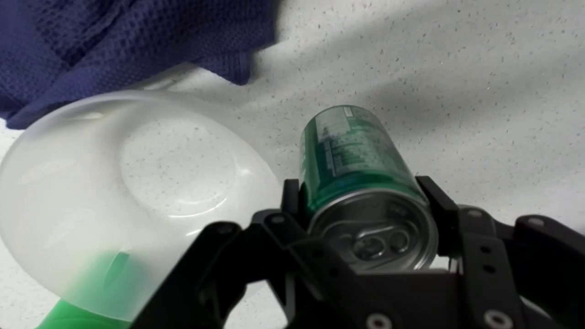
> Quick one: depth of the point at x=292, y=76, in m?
I'd estimate 0.287 m.
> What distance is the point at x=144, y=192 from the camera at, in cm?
Approximately 32.5 cm.
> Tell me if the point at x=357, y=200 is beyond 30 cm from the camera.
nope
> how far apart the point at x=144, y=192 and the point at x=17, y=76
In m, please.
They're about 0.135 m apart.
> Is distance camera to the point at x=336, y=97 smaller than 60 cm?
yep
